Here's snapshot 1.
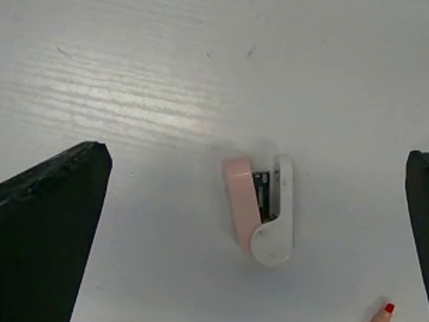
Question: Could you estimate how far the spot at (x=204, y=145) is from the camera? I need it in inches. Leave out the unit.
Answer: 14

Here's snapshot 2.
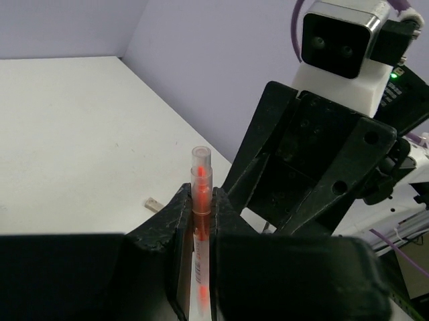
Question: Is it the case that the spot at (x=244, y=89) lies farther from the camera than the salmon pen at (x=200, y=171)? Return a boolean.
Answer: True

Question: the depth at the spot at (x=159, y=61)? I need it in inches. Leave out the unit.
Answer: 33

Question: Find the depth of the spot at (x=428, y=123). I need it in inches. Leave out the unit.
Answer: 25

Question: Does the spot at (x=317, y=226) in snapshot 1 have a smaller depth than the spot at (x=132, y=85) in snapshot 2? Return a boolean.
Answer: True

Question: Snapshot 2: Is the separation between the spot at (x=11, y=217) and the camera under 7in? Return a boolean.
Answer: False

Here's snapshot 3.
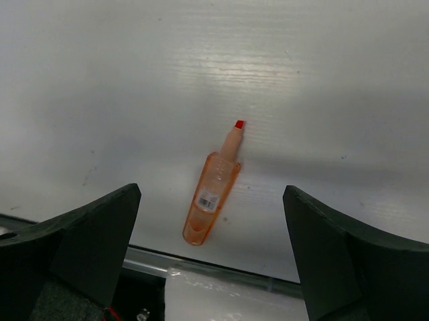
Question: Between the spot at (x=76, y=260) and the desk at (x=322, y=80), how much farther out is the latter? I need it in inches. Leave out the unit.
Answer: 4

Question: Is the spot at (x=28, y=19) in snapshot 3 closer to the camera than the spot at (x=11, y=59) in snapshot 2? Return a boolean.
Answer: True

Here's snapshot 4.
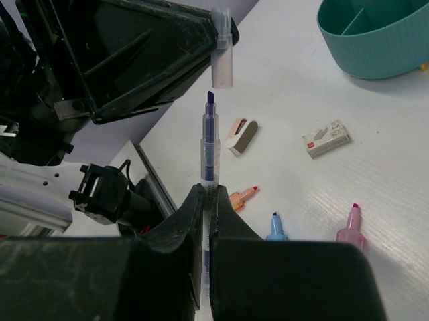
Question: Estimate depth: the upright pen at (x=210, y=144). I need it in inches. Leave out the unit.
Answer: 5

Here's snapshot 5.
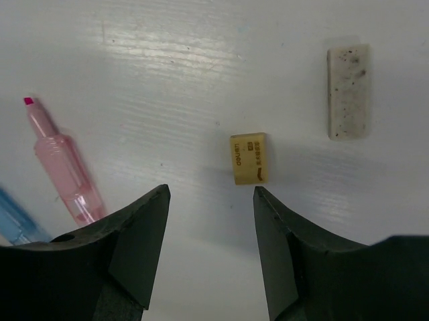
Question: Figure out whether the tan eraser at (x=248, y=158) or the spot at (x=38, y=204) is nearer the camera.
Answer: tan eraser at (x=248, y=158)

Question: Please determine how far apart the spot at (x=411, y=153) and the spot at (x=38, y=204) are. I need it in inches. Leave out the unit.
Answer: 11

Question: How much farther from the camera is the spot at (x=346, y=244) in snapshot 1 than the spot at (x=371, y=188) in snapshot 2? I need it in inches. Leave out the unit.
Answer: 4

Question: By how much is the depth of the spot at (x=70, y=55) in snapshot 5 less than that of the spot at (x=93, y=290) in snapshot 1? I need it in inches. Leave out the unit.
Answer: 7

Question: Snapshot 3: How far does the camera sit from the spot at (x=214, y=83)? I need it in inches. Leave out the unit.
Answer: 8

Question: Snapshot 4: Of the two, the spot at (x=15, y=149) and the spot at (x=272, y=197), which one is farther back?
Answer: spot at (x=272, y=197)

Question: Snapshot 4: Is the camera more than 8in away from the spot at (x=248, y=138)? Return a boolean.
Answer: True

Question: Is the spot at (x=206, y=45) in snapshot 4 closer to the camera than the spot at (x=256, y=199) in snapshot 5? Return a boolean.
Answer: True

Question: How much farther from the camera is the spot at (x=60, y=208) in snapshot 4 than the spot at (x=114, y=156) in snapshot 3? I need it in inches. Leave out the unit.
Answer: 19

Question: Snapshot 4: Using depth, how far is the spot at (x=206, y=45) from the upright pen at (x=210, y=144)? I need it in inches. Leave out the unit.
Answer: 2

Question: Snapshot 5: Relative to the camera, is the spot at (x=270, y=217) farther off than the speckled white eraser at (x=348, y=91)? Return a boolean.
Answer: False

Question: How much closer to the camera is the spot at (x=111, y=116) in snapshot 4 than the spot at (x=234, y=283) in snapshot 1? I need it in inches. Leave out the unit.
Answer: 8

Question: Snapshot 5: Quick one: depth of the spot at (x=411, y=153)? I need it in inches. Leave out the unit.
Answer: 6

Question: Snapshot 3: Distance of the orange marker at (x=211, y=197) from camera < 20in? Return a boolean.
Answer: True

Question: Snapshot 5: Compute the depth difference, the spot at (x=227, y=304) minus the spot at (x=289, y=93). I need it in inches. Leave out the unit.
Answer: 2

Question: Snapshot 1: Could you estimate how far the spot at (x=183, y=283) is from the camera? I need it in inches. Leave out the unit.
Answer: 14

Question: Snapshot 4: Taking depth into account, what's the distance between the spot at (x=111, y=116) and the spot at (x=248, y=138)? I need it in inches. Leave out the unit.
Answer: 12

